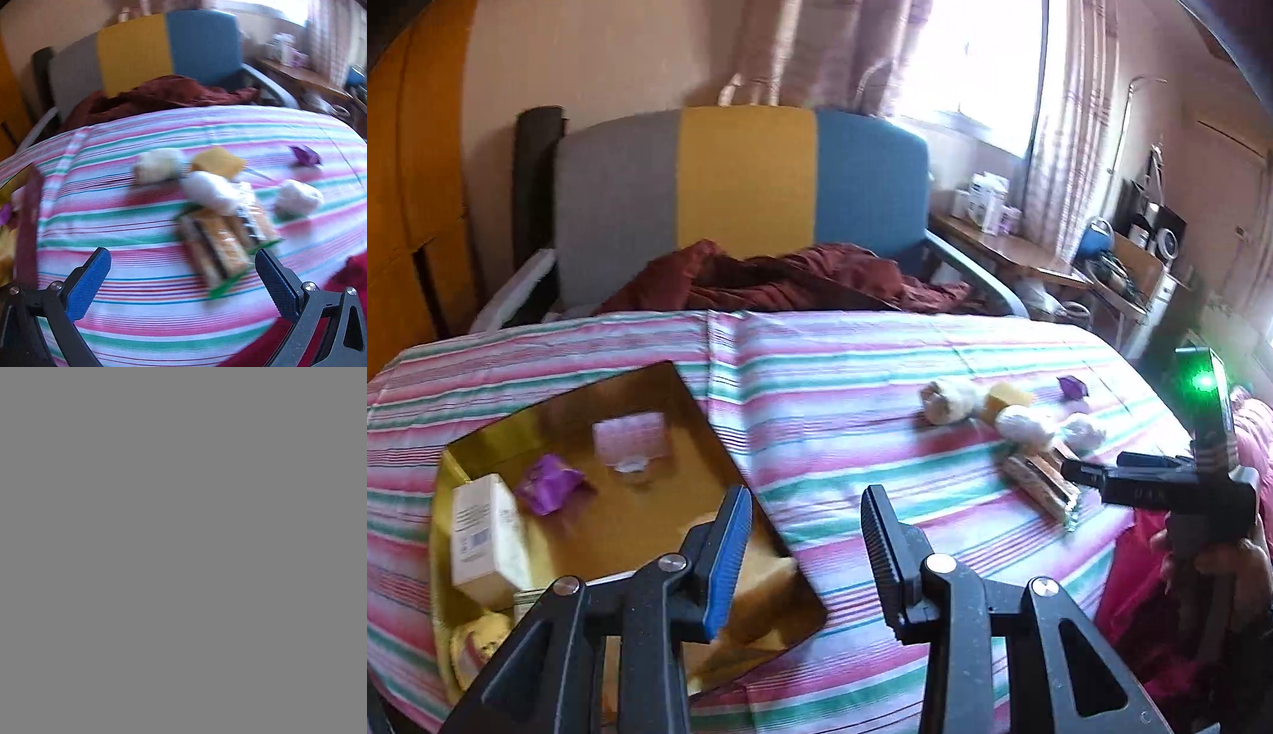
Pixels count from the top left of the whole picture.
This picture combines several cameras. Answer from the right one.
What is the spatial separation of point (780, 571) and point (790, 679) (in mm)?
83

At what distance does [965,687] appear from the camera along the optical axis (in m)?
0.037

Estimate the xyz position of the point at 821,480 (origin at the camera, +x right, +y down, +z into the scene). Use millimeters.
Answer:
(1, 99, 305)

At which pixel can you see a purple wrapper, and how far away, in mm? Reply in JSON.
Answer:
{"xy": [549, 482], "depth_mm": 230}

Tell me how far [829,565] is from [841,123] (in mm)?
1079

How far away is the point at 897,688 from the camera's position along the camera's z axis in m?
0.165

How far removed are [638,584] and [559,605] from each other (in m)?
0.020

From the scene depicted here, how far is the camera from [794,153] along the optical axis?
88.0 cm

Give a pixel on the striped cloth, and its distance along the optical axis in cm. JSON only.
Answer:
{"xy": [843, 370], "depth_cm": 44.1}

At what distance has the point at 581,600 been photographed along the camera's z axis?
54mm

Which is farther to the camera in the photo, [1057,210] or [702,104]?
[1057,210]

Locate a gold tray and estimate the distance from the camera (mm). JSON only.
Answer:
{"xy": [719, 458], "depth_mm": 272}

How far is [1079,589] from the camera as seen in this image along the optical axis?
22.6cm

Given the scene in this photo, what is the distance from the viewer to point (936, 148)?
1.213 meters

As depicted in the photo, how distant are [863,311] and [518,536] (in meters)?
0.591

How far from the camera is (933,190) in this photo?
1.318 m

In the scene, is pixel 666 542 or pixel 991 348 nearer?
pixel 666 542

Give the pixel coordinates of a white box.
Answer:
(485, 529)

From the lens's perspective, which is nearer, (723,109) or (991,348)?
(991,348)

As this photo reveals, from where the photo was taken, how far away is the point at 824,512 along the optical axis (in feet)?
0.917

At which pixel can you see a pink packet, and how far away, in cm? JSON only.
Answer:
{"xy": [632, 438], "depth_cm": 27.7}

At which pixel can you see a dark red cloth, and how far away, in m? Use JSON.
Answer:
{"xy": [790, 276], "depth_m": 0.634}

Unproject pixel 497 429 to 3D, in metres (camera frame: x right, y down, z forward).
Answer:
(-0.311, 0.052, 0.242)
